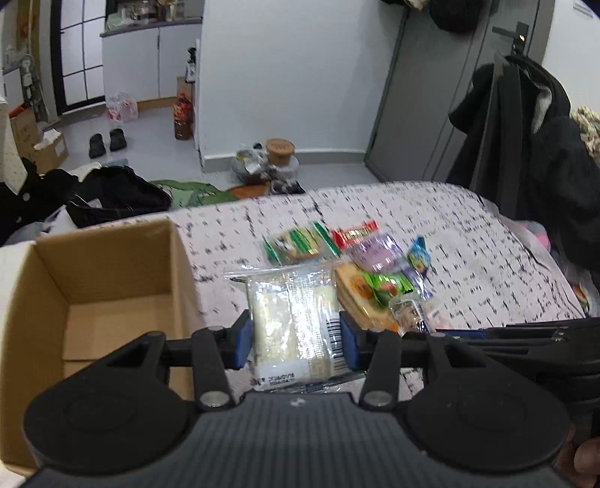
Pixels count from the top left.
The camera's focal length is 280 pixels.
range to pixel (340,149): 58.9 inches
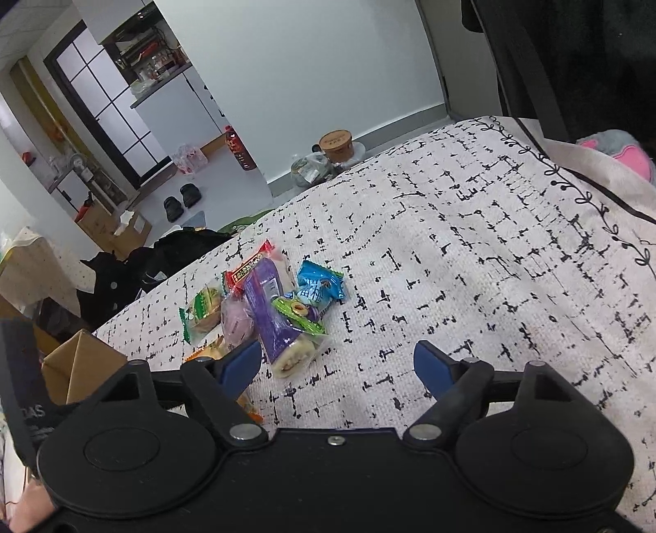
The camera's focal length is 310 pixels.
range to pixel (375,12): 35.3 inches
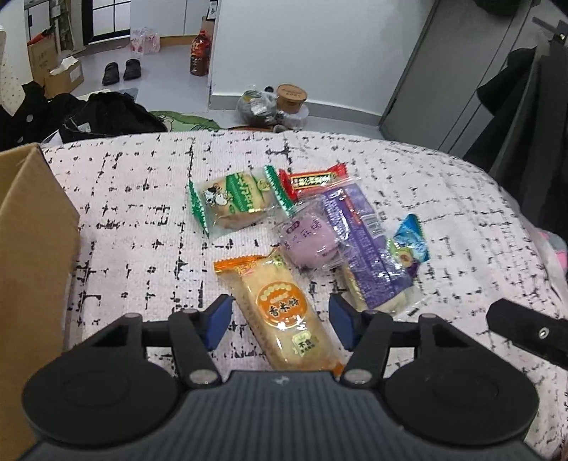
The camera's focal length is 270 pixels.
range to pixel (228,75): 41.6 inches
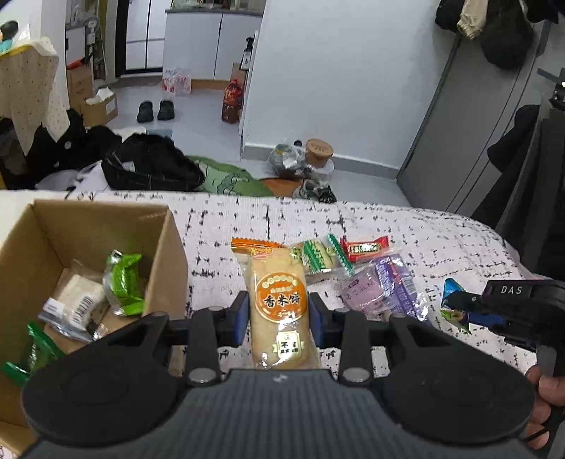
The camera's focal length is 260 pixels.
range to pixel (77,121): 34.7 inches
